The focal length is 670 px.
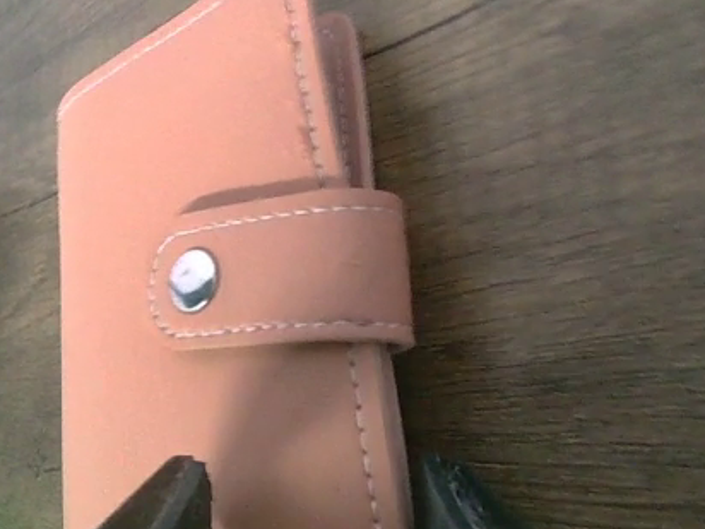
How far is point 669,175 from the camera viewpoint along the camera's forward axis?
8.9cm

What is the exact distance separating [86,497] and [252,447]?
1.57 inches

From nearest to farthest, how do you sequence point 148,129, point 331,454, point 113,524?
point 113,524 → point 331,454 → point 148,129

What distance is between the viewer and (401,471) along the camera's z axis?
0.09 m

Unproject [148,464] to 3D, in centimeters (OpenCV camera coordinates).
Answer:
(-3.4, 3.3, 10.8)

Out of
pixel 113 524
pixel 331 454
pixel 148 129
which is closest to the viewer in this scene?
pixel 113 524

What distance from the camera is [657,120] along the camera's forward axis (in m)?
0.09

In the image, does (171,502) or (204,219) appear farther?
(204,219)

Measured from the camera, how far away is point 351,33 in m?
0.11

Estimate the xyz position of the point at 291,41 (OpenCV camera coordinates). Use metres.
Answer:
(-0.009, -0.034, 0.102)

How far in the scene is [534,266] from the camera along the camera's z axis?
0.321 ft

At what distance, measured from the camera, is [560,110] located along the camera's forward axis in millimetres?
99

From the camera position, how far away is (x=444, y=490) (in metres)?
0.08

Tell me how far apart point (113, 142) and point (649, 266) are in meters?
0.10

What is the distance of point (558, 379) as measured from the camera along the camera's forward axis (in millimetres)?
94

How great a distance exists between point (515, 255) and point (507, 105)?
23 mm

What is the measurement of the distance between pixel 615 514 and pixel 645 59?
0.06 m

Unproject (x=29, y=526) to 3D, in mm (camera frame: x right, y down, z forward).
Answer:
(-82, 67, 164)

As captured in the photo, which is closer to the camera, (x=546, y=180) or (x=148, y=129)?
(x=546, y=180)

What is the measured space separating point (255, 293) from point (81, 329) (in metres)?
0.05

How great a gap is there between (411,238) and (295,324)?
28mm

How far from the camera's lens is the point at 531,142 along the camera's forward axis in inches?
3.97
